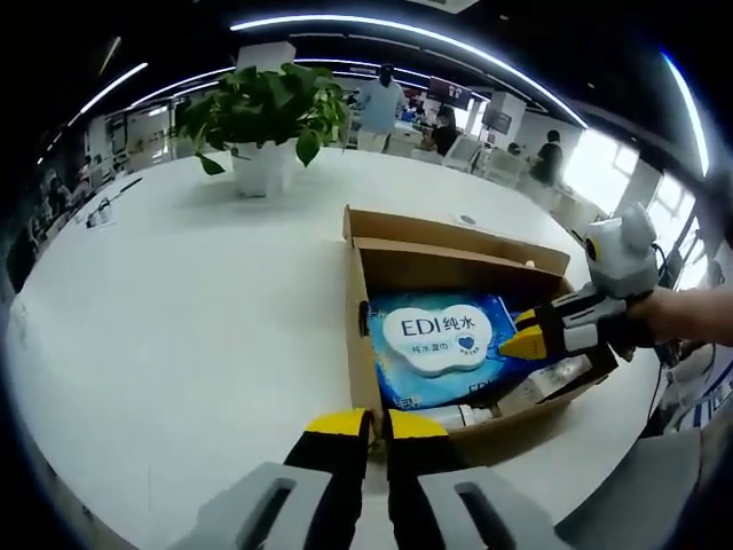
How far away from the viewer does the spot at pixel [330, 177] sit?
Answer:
576 mm
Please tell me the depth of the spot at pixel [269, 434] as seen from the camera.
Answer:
164 mm
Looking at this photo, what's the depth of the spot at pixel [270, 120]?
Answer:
297 mm
